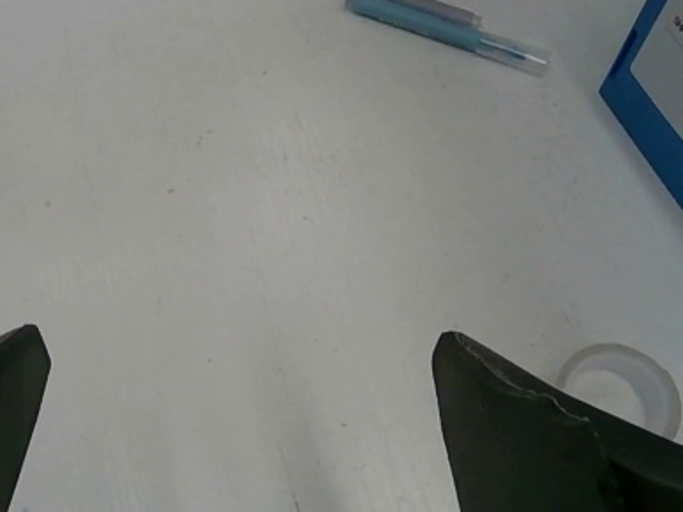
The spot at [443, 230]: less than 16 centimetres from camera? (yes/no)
No
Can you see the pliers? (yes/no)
No
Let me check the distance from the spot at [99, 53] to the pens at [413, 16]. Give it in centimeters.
Approx. 18.3 centimetres
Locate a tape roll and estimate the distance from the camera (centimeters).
[622, 380], 31.7 centimetres
